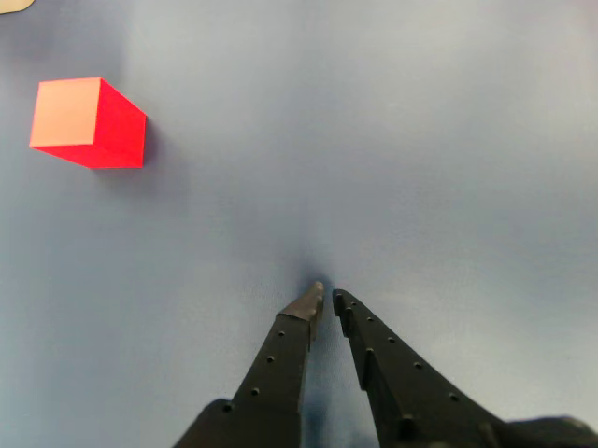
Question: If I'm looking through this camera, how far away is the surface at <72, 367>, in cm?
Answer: roughly 14.3 centimetres

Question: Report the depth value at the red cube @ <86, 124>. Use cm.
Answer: roughly 12.3 centimetres

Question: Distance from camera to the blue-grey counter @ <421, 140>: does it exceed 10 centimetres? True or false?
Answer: true

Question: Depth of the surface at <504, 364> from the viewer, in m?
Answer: roughly 0.134 metres

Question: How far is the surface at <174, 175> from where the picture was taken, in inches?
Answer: roughly 6.0 inches

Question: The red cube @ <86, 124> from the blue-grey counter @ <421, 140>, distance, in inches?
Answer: roughly 7.8 inches

